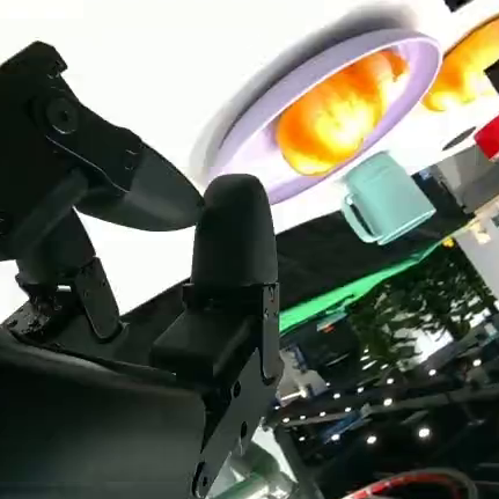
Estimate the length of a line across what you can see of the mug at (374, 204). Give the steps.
Real size ≈ 9.2 cm
Endpoints: (348, 224), (411, 178)
Size in the image = √((411 − 348)² + (224 − 178)²) = 78 px
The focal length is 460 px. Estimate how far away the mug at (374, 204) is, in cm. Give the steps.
Distance from the camera = focal length × real size / size in the image = 460 × 9.2 / 78 = 54.3 cm
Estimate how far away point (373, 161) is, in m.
0.551
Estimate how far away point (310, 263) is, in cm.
101.9
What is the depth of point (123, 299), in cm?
54.4
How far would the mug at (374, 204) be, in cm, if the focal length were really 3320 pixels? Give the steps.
Distance from the camera = focal length × real size / size in the image = 3320 × 9.2 / 78 = 391.6 cm
